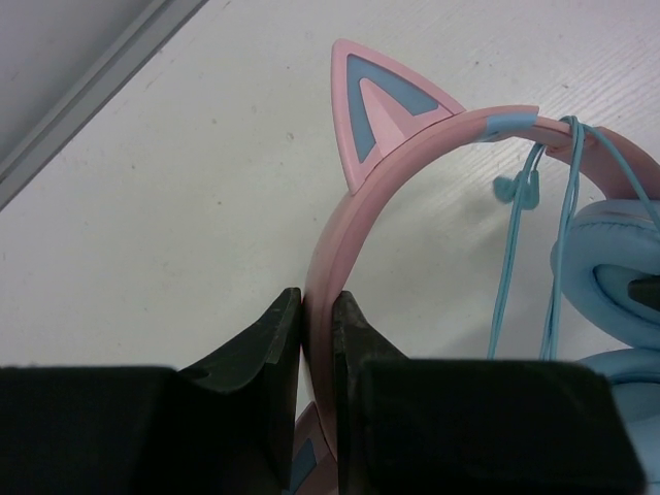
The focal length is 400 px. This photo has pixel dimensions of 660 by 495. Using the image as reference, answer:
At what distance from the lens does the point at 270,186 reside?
39.1cm

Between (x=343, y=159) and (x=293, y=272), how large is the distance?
268mm

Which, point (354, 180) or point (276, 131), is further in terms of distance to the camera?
point (276, 131)

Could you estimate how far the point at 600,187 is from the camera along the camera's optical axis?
17.8 cm

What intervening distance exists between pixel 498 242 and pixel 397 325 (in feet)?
0.376

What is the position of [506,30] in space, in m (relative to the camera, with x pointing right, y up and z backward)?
(0.146, 0.178, -0.331)

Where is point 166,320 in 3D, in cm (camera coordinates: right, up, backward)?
(-17.6, -7.9, -43.1)

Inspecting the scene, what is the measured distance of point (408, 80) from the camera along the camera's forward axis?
13.8 cm

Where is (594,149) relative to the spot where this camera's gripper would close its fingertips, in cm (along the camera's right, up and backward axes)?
(11.5, 5.6, -1.6)

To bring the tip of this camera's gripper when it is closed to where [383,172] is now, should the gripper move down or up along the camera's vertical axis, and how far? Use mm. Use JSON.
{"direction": "up", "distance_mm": 40}

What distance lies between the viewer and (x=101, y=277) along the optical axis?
0.449 meters

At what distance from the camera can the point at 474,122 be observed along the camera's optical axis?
0.456ft

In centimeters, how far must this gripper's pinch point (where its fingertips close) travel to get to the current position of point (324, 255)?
2.5

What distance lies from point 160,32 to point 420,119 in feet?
1.309

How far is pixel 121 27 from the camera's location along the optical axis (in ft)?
1.456

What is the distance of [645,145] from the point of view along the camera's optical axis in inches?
12.33

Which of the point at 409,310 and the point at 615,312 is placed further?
the point at 409,310

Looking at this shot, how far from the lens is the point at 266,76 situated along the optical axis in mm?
385

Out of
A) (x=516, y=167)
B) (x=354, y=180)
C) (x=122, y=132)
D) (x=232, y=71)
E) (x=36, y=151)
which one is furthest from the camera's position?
(x=36, y=151)

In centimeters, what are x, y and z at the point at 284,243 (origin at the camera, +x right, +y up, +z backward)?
(-4.5, 0.3, -39.2)

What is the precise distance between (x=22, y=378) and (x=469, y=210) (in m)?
0.349

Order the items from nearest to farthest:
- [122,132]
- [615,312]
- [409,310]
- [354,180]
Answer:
[354,180] < [615,312] < [409,310] < [122,132]

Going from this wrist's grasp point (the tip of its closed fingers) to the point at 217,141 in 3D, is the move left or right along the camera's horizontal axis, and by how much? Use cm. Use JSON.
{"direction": "left", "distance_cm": 10.7}

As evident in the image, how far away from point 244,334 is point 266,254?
30.0cm

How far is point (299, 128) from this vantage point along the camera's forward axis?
0.380m

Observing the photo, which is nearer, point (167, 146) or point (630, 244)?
point (630, 244)

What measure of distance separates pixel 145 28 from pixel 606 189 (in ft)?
1.513
